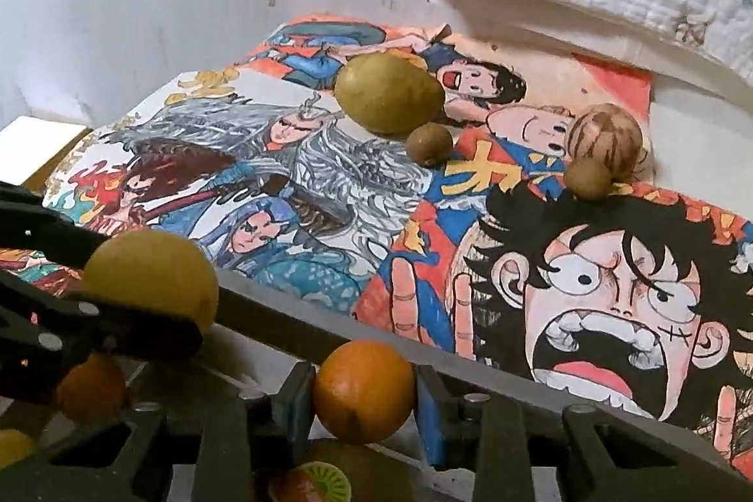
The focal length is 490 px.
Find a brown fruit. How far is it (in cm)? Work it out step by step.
Position in the image: (428, 144)
Edges: (405, 144), (452, 144)
Size in pixels = 452 - 405 = 47 px
Physical size ≈ 2.9 cm
Distance = focal length · physical size / size in pixels = 490 · 2.9 / 47 = 30.2 cm
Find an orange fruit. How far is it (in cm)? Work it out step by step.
Position in the image: (364, 389)
Edges: (327, 429), (400, 355)
Size in pixels = √((400 - 327)² + (429 - 355)²) = 104 px
Physical size ≈ 3.0 cm
Distance = focal length · physical size / size in pixels = 490 · 3.0 / 104 = 14.1 cm
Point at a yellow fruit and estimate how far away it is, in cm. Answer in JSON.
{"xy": [145, 270], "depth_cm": 17.5}
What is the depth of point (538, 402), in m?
0.17
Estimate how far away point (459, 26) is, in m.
0.42
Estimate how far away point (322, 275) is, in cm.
23.6
